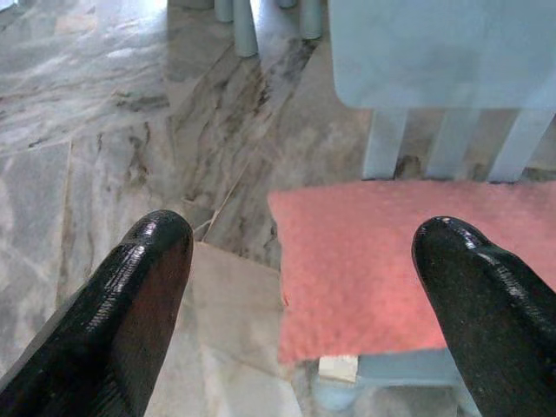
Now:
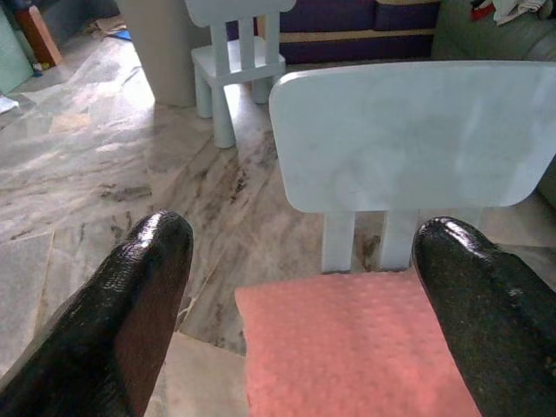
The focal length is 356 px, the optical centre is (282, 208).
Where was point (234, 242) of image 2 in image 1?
[257, 156]
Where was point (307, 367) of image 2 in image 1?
[349, 268]
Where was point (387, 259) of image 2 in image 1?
[435, 166]
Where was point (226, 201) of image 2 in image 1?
[248, 114]
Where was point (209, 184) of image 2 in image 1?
[230, 95]
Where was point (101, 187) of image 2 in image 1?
[115, 95]
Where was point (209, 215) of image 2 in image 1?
[231, 127]
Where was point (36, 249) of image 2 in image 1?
[56, 157]
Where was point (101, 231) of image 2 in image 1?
[119, 141]
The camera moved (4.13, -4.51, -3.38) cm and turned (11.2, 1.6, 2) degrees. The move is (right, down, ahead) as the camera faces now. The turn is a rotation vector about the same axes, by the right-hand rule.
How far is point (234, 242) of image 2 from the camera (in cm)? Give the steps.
In image 1: (257, 156)
Lens distortion: small
Without the rotation = (257, 156) rotated by (-11.2, -1.6, -2) degrees = (247, 227)
Shift in y = 227 - 242 = -15 px
Pixels from centre = 227 - 208 = 19 px
Depth = (focal length * move down - pixels from centre * move ahead) / shift = (356 * (-4.51) - 19 * (-3.38)) / (-15) = (-1605.56 - (-64.22)) / (-15) = -1541.34 / (-15) = 102.8 cm
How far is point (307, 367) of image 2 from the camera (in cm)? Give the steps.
In image 1: (349, 268)
Lens distortion: small
Without the rotation = (349, 268) rotated by (-11.2, -1.6, -2) degrees = (345, 340)
Shift in x = 345 - 307 = 38 px
Pixels from centre = 345 - 282 = 63 px
Depth = (focal length * move right - pixels from centre * move ahead) / shift = (356 * 4.13 - 63 * (-3.38)) / 38 = (1470.28 - (-212.94)) / 38 = 1683.22 / 38 = 44.3 cm
